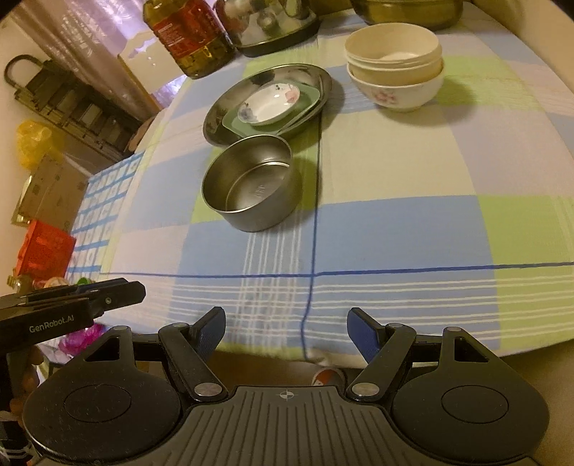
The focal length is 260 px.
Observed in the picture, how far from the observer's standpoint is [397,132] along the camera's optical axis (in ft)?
0.93

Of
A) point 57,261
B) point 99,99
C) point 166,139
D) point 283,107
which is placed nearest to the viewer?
point 283,107

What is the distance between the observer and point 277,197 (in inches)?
10.56

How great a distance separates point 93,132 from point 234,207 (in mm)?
2164

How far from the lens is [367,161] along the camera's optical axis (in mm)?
284

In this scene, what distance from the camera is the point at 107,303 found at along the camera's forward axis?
0.574 feet

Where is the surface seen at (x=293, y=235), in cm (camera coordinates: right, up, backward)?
(0.8, 1.3, -28.5)

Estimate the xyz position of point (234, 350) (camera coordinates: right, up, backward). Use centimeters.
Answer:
(-5.2, -10.4, -25.5)

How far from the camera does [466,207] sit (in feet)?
0.71

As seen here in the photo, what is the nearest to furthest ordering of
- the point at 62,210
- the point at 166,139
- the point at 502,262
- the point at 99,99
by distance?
the point at 502,262 → the point at 166,139 → the point at 62,210 → the point at 99,99

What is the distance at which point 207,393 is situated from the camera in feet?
0.18

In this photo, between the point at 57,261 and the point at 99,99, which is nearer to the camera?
the point at 57,261

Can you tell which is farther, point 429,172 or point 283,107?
point 283,107

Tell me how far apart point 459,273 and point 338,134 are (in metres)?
0.22

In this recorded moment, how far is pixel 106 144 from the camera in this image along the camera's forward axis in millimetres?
1740

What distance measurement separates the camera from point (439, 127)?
263mm

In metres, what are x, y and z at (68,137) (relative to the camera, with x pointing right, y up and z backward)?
(-1.645, 0.841, -1.405)

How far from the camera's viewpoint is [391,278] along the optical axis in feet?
0.73

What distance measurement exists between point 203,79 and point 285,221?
1.782 ft

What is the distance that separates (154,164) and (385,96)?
43.3cm

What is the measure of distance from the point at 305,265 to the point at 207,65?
0.61 metres

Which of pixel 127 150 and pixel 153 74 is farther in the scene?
pixel 127 150

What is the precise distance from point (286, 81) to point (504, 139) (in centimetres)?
35.5
